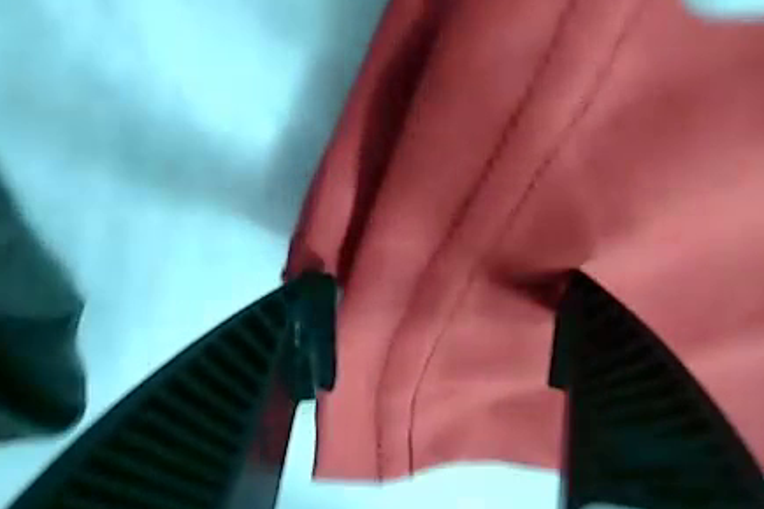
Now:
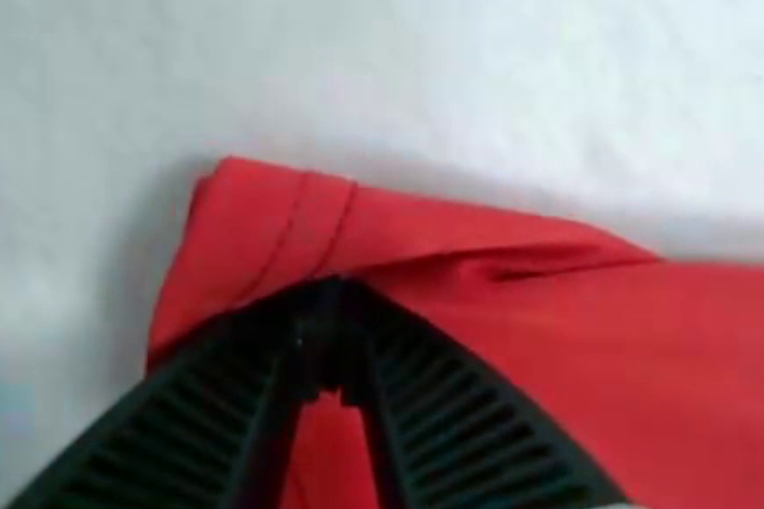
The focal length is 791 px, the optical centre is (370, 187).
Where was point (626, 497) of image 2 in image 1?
on the gripper
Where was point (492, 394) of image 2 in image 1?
on the gripper
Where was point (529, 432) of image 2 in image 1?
on the gripper
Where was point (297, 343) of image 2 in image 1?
on the gripper
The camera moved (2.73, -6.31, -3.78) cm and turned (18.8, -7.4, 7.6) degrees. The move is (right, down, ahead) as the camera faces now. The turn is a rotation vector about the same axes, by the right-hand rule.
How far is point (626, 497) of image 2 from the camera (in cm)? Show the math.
In image 1: it moves with the camera, so can't triangulate
Estimated depth ≈ 8.4 cm
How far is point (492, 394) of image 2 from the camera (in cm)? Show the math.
In image 1: it moves with the camera, so can't triangulate
Estimated depth ≈ 10.2 cm
